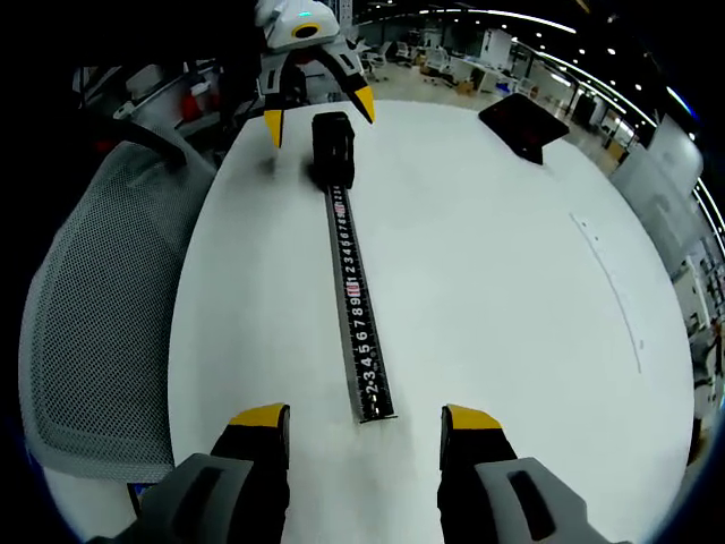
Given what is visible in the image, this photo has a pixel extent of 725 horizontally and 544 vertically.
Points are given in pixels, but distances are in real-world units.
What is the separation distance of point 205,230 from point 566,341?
1.403ft

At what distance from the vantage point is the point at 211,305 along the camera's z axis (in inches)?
7.59

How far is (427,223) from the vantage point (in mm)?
243

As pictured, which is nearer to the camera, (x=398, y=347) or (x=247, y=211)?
(x=398, y=347)

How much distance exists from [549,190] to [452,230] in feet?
0.885

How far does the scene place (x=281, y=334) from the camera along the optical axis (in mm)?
183

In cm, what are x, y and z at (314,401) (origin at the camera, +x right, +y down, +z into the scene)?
(-3.7, 8.2, 15.9)

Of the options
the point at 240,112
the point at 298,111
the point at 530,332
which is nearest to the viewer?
the point at 530,332

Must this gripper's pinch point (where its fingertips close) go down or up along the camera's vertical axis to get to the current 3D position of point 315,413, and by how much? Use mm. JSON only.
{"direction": "down", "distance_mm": 28}

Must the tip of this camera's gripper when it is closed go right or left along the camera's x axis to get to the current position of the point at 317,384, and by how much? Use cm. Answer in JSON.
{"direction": "left", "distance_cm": 3.9}

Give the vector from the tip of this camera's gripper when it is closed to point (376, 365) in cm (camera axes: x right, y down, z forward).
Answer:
(0.5, -0.8, 3.8)

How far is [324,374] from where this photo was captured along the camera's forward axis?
169mm

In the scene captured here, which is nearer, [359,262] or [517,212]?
[359,262]

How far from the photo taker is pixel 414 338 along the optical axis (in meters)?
0.184

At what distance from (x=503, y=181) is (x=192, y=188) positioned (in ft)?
1.571

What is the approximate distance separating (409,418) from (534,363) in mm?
126

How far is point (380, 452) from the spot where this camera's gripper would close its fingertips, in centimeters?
5.7

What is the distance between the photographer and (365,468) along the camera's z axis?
136mm

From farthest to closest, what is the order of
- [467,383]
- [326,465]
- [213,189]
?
1. [213,189]
2. [467,383]
3. [326,465]

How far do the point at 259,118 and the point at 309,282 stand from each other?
49.7cm

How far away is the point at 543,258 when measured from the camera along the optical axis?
23.0 centimetres

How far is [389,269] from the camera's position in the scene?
0.703ft

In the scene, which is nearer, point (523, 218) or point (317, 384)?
point (317, 384)

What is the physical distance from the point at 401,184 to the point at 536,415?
291 millimetres

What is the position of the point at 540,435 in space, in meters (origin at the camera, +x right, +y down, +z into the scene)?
(0.156, 0.130, 0.139)

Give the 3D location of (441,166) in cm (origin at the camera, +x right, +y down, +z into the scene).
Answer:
(11.1, -17.8, 30.2)

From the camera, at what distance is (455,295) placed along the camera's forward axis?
0.203 meters
